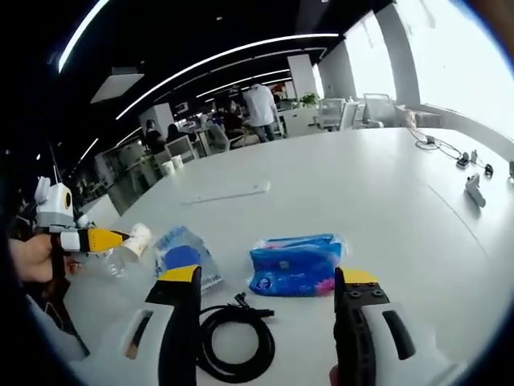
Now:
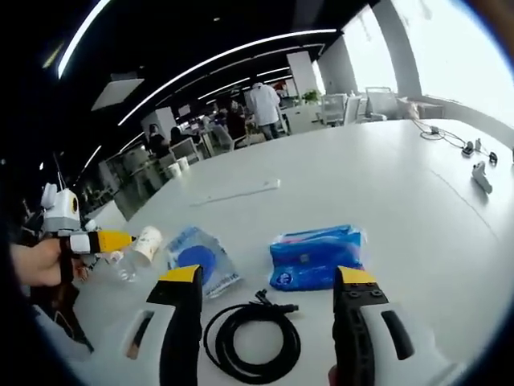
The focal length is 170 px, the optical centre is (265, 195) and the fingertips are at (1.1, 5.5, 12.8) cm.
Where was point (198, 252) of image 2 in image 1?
[185, 251]
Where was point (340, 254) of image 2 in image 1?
[320, 263]
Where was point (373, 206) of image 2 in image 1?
[360, 215]
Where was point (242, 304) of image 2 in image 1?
[221, 305]
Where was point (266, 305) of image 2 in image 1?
[244, 308]
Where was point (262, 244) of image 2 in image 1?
[245, 248]
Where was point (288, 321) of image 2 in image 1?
[264, 325]
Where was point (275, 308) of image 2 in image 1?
[251, 311]
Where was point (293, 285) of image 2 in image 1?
[272, 291]
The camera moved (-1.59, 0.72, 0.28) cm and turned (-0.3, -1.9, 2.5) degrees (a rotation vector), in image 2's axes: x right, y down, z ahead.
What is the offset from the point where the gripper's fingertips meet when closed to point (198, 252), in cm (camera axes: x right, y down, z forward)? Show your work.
Same point in image 1: (185, 251)
Lens distortion: too large to triangulate
Depth by eye ~ 30.7 cm
Right of the camera ~ -13.4 cm
Down from the camera ~ 11.4 cm
From the fingertips = (right, down, depth) - fingertips = (-13.4, 11.4, 30.7) - (1.1, 5.5, 12.8) = (-14.5, 5.9, 17.9) cm
Between the fingers? no
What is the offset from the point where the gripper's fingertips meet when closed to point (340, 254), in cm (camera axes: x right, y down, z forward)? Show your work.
Same point in image 1: (320, 263)
Lens distortion: too large to triangulate
Depth by eye ~ 20.7 cm
Right of the camera ~ 10.2 cm
Down from the camera ~ 8.2 cm
From the fingertips = (right, down, depth) - fingertips = (10.2, 8.2, 20.7) - (1.1, 5.5, 12.8) = (9.1, 2.7, 7.9) cm
Between the fingers? no
